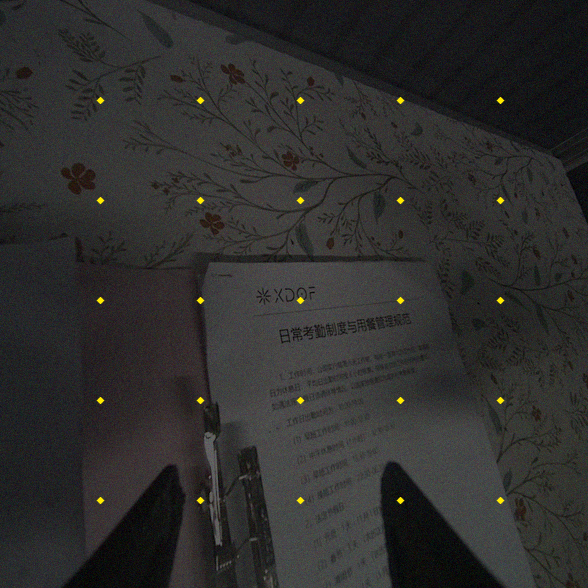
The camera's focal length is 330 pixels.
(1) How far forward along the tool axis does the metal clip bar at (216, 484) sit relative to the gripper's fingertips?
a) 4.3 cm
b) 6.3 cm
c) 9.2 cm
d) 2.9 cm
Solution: a
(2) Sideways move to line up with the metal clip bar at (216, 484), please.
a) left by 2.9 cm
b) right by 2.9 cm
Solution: a
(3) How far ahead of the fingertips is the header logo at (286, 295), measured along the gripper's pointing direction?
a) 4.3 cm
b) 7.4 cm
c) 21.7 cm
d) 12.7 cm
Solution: d
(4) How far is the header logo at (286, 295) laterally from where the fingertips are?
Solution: right by 0.6 cm
